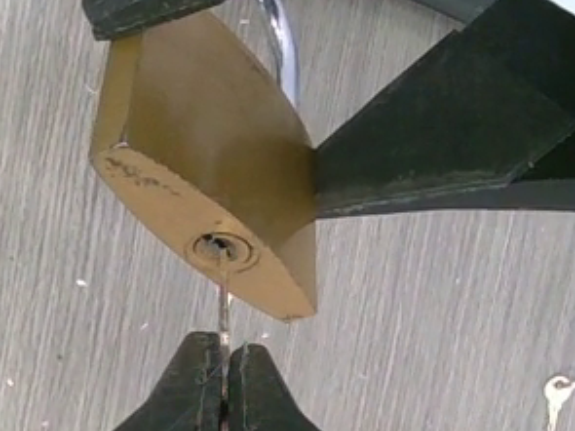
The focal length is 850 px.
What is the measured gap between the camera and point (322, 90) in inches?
14.71

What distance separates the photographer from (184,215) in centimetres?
16.2

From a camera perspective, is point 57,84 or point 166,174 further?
point 57,84

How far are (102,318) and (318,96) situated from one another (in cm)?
13.4

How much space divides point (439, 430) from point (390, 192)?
25.9cm

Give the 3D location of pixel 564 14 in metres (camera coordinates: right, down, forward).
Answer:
(0.062, -0.045, 0.196)

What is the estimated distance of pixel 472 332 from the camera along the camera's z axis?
0.423m

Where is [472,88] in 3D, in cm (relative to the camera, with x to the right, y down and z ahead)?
(4.2, -2.9, 19.8)

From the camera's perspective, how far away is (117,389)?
0.353 meters

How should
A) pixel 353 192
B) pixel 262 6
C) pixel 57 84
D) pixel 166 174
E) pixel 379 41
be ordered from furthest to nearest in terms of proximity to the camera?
pixel 379 41
pixel 57 84
pixel 262 6
pixel 353 192
pixel 166 174

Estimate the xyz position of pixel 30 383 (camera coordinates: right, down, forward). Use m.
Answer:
(-0.106, 0.069, 0.337)

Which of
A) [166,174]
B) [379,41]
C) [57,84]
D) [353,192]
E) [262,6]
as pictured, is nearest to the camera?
[166,174]

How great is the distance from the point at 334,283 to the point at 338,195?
188mm

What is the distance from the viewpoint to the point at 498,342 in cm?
43.1

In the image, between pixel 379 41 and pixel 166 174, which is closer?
pixel 166 174

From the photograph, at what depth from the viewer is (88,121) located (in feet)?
1.098

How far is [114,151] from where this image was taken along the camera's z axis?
0.148 meters

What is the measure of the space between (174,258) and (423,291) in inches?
4.97

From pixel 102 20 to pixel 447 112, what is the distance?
0.082m

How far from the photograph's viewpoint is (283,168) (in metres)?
0.191

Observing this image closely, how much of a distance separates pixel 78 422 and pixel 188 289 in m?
0.072

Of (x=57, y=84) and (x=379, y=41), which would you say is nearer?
(x=57, y=84)

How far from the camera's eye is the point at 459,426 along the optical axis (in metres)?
0.428
